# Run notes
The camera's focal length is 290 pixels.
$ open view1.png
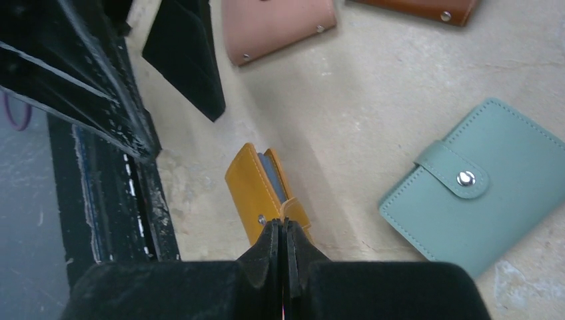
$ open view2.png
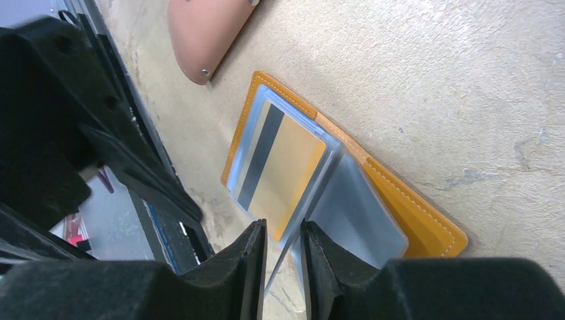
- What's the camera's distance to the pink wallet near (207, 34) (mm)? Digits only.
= 210
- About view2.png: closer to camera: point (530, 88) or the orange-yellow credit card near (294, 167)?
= point (530, 88)
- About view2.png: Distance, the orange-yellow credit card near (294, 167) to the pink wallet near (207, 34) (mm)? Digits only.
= 119
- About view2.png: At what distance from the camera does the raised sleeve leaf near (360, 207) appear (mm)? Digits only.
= 151
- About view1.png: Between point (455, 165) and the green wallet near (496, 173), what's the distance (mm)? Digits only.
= 24
